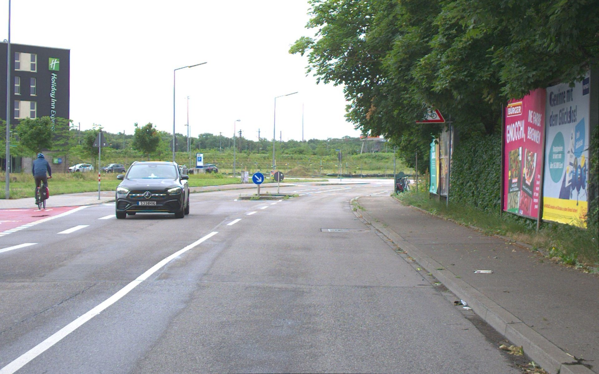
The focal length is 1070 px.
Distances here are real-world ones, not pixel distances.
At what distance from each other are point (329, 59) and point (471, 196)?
217 inches

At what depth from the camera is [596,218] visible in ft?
47.6

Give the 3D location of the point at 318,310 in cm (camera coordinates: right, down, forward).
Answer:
(21, 132, 1113)

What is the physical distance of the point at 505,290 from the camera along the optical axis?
1227 cm

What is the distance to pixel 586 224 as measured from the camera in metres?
15.1

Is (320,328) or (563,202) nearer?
(320,328)

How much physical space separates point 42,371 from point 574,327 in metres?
4.65

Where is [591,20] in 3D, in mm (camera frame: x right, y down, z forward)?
(3336, -1837, 12145)

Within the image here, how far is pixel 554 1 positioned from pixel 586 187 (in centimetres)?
498

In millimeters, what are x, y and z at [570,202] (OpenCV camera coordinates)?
(4797, 329, 18784)

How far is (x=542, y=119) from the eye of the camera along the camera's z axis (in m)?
21.5

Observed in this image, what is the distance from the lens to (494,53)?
55.6 feet

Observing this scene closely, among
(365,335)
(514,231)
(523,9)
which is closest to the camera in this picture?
(365,335)

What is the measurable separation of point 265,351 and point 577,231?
9.99 metres

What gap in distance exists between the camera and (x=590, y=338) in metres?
8.84

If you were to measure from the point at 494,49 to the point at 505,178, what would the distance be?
8.46 m

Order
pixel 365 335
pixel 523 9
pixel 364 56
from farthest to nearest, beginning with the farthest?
pixel 364 56 > pixel 523 9 > pixel 365 335

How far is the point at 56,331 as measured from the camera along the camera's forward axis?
9524 millimetres

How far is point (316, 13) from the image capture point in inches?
1147

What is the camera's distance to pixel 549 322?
9.70m

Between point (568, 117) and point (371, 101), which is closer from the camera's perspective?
point (568, 117)

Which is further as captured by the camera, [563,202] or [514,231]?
[514,231]

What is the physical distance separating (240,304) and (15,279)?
367cm
